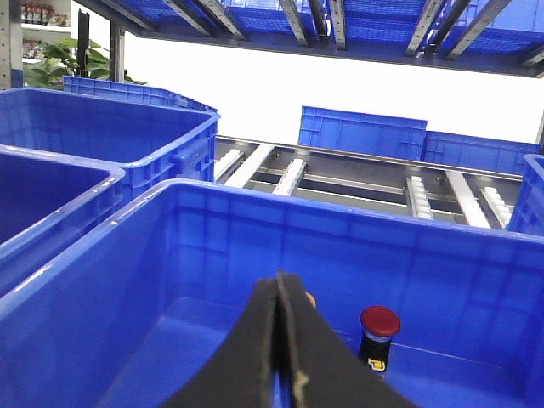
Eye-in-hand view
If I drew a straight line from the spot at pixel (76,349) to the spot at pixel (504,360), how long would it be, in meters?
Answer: 0.433 meters
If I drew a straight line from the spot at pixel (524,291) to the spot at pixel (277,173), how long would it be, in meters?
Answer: 0.748 meters
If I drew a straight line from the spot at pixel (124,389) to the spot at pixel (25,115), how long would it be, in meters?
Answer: 0.662 meters
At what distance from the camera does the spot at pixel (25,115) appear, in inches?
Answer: 33.4 inches
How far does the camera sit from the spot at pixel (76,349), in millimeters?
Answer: 344 millimeters
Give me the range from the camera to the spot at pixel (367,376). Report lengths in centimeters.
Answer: 6.9 centimeters
